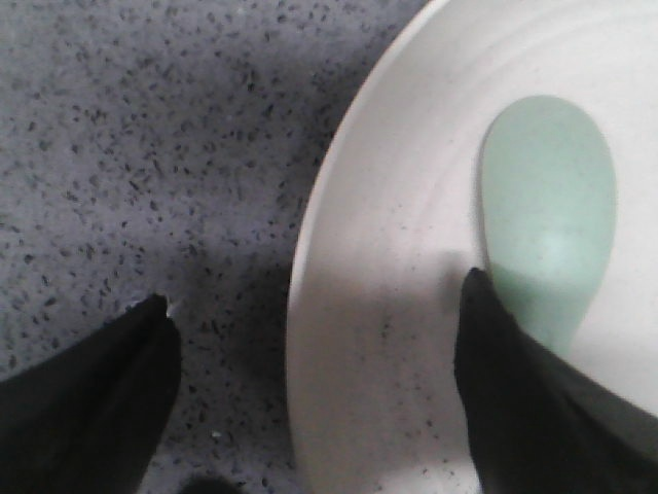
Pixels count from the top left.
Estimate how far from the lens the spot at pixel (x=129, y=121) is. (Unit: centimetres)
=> 14 centimetres.
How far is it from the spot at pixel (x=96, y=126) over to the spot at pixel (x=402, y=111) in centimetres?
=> 8 centimetres.
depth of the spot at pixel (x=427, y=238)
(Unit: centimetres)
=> 14 centimetres.
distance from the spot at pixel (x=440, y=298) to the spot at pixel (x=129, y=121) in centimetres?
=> 10 centimetres.
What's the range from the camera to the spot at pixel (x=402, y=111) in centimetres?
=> 13 centimetres.
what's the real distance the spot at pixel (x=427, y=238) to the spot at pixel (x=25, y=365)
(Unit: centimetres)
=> 11 centimetres.
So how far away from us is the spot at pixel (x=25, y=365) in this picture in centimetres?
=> 14 centimetres.
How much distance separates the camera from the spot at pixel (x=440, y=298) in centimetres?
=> 14 centimetres.
